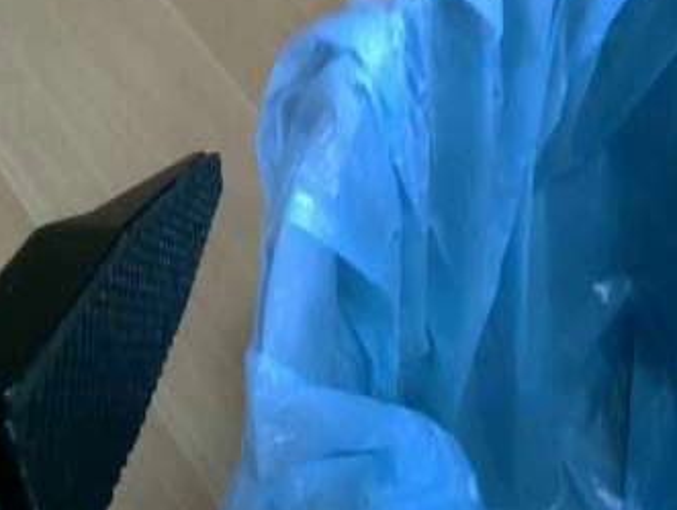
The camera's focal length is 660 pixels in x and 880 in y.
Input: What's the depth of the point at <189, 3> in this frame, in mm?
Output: approximately 541mm
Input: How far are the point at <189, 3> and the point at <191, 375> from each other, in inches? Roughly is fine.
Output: approximately 9in
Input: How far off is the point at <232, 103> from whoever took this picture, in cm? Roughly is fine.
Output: approximately 50cm
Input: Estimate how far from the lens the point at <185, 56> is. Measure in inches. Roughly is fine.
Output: approximately 21in
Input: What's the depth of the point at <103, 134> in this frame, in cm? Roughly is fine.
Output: approximately 50cm
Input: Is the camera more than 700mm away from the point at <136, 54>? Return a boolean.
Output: false
